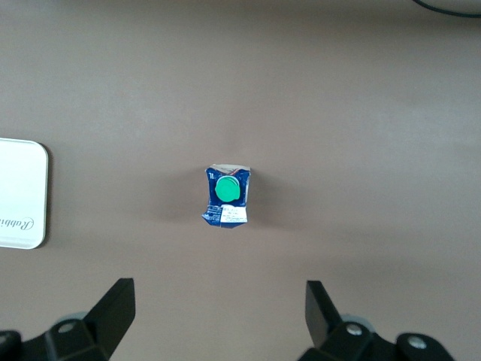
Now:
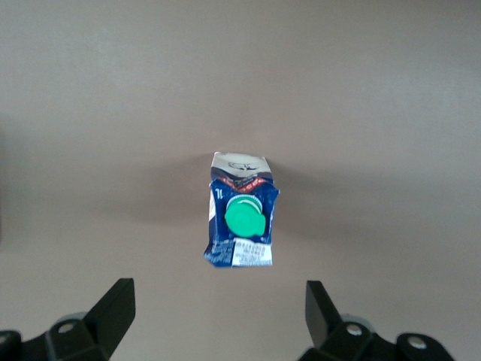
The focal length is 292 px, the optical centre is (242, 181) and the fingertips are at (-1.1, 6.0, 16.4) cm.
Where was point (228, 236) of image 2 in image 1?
[217, 203]
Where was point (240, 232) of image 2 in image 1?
[224, 198]
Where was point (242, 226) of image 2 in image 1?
[225, 194]
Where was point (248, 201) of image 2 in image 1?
[229, 179]
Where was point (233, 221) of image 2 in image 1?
[220, 191]
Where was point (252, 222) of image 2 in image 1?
[231, 191]
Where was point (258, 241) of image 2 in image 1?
[237, 206]
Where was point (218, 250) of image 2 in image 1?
[211, 211]
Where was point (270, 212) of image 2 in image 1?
[245, 186]
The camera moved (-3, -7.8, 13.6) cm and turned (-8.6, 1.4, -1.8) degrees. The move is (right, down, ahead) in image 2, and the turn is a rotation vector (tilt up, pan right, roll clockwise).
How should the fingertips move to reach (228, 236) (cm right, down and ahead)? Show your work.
In image 1: (217, 203)
Lens distortion: small
With the camera's turn undone = (217, 203) rotated by (8.6, -1.4, 1.8) degrees = (210, 158)
Disparity in y = 158 − 236 = -78 px
Pixels from centre = 158 − 181 = -23 px
Depth = (focal length × move down − pixels from centre × move ahead) ÷ disparity = (292 × (-7.8) − (-23) × 13.6) ÷ (-78) = (-2277.6 − (-312.8)) ÷ (-78) = -1964.8 ÷ (-78) = 25.2 cm
Right of the camera = (x − centre x) × depth ÷ focal length = (228 − 242) × 25.2 ÷ 292 = -1.2 cm
Down from the camera = (y − centre y) × depth ÷ focal length = (236 − 181) × 25.2 ÷ 292 = 4.7 cm
Offset = (right, down, depth) − fingertips = (-1.2, 4.7, 25.2) − (-1.1, 6.0, 16.4) = (-0.1, -1.3, 8.8) cm
Between the fingers? no
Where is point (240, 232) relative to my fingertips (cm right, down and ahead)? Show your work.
In image 1: (224, 198)
Lens distortion: small
With the camera's turn undone = (224, 198) rotated by (8.6, -1.4, 1.8) degrees = (217, 153)
Disparity in y = 153 − 232 = -79 px
Pixels from centre = 153 − 181 = -28 px
Depth = (focal length × move down − pixels from centre × move ahead) ÷ disparity = (292 × (-7.8) − (-28) × 13.6) ÷ (-79) = (-2277.6 − (-380.8)) ÷ (-79) = -1896.8 ÷ (-79) = 24.0 cm
Right of the camera = (x − centre x) × depth ÷ focal length = (240 − 242) × 24.0 ÷ 292 = -0.2 cm
Down from the camera = (y − centre y) × depth ÷ focal length = (232 − 181) × 24.0 ÷ 292 = 4.2 cm
Offset = (right, down, depth) − fingertips = (-0.2, 4.2, 24.0) − (-1.1, 6.0, 16.4) = (0.9, -1.8, 7.6) cm
Between the fingers? no
